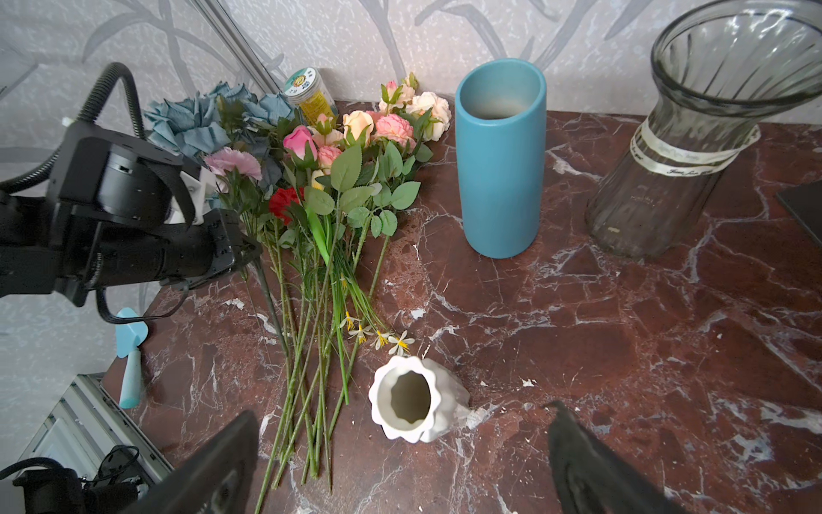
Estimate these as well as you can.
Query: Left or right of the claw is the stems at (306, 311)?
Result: Compared with the jaws, the stems at (306, 311) are off to the left.
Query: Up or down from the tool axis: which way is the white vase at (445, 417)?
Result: In the end effector's frame, the vertical direction toward the white vase at (445, 417) is down.
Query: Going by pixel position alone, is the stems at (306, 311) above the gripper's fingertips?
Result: Yes.
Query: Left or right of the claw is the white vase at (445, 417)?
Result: Compared with the jaws, the white vase at (445, 417) is off to the right.
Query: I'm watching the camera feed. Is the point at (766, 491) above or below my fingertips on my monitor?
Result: The point at (766, 491) appears below the fingertips in the 2D image.
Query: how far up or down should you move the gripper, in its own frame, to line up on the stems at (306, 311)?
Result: The up/down move of the end effector in its own frame that lines it up with the stems at (306, 311) is 194 mm down.
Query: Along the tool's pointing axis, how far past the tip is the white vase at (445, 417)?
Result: In the gripper's forward direction, the gap from the tips to the white vase at (445, 417) measures 73 mm.
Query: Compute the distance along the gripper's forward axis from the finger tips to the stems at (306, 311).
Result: The gripper's remaining advance to be level with the stems at (306, 311) is 323 mm.
